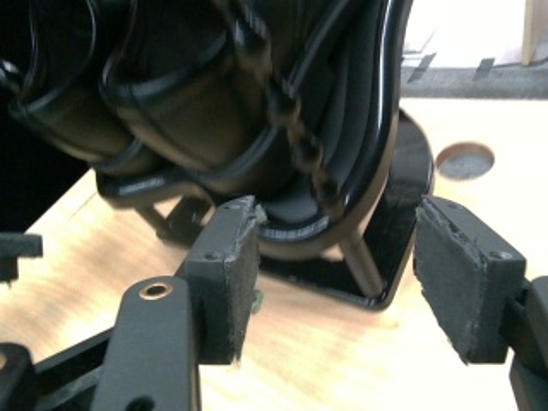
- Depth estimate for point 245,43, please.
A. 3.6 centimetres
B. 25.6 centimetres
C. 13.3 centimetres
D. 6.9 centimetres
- C. 13.3 centimetres
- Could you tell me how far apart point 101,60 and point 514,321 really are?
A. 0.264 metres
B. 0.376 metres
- A. 0.264 metres
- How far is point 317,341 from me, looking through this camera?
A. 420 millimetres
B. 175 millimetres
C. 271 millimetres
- C. 271 millimetres
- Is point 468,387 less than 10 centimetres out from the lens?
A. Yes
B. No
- B. No
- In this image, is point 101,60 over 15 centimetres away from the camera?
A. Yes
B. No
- A. Yes
